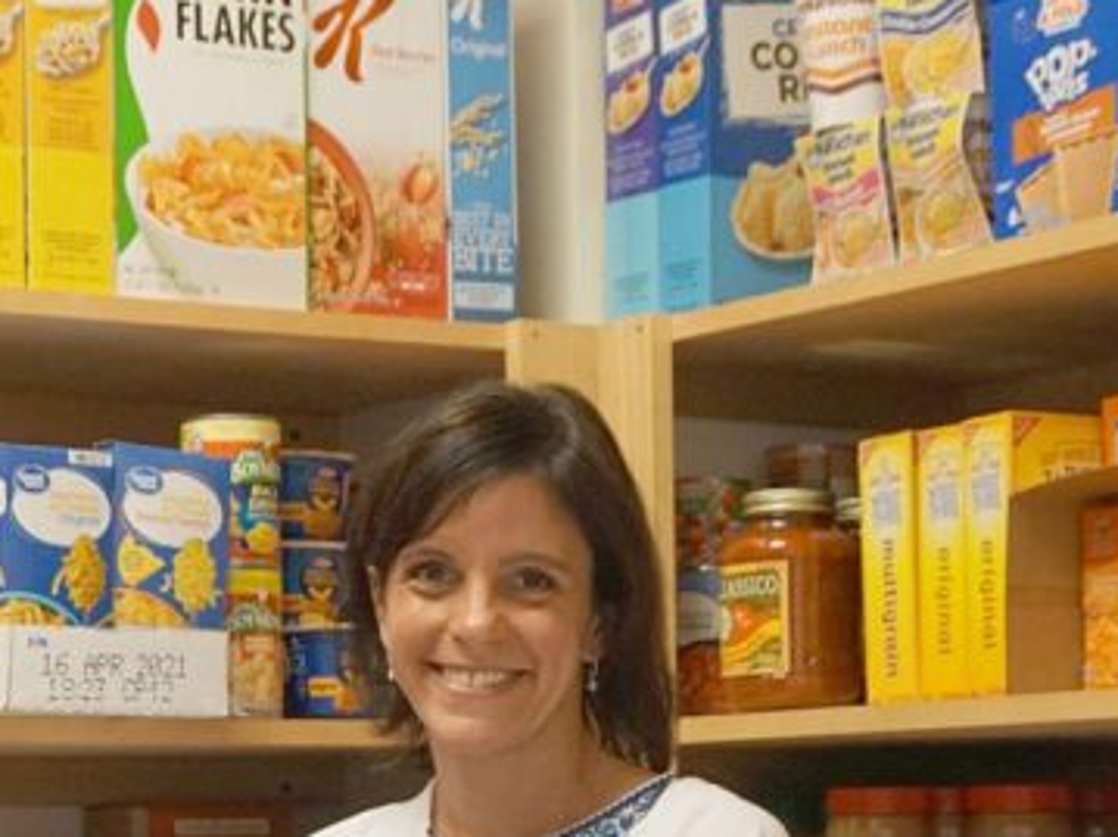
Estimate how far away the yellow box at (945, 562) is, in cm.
240.6
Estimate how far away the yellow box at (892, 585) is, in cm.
245.9
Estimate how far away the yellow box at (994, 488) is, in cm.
236.3
